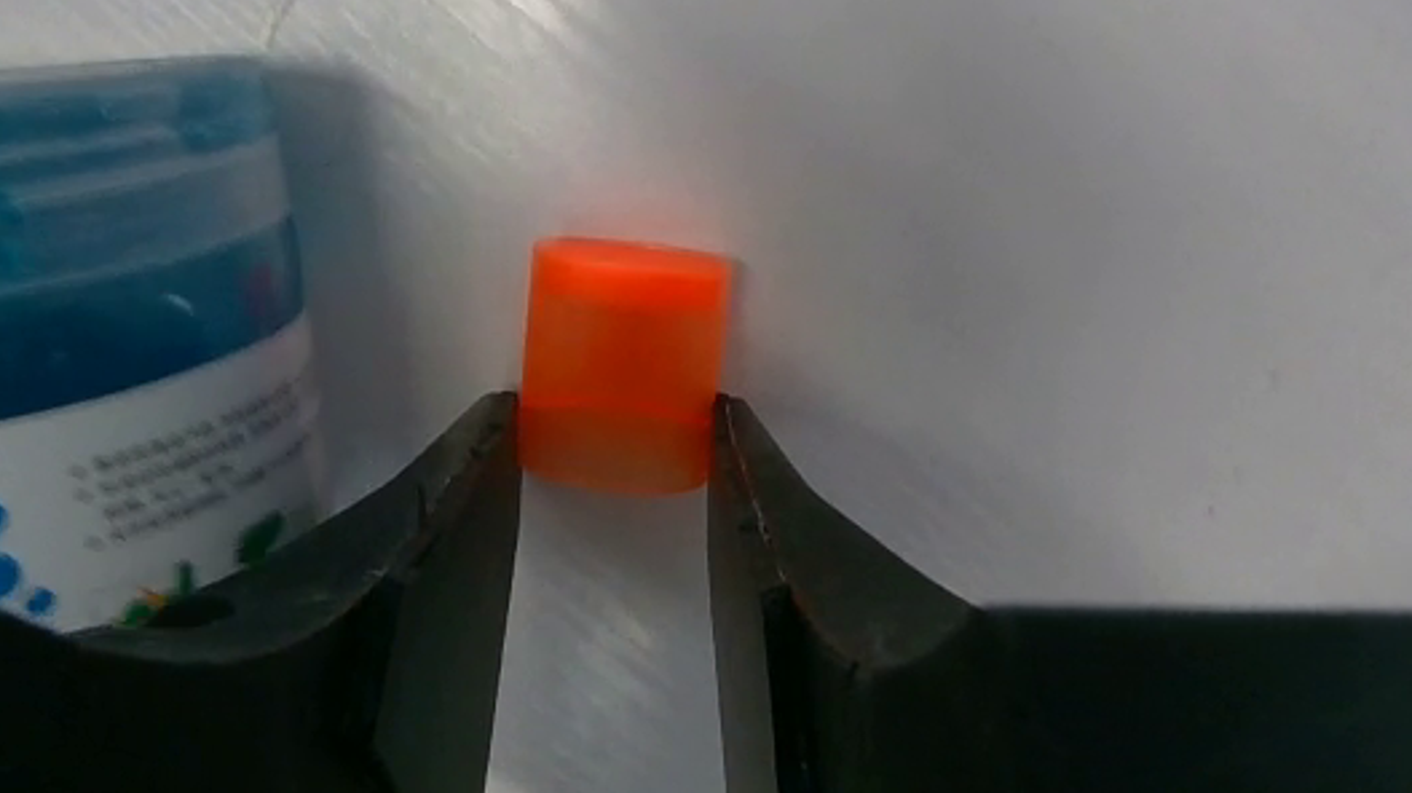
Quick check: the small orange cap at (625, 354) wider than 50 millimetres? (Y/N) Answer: N
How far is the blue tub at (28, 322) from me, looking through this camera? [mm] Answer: It's about 93 millimetres away.
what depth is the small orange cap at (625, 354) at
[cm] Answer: The small orange cap at (625, 354) sits about 13.8 centimetres away.
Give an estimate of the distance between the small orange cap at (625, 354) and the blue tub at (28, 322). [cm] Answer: Roughly 6.9 centimetres.
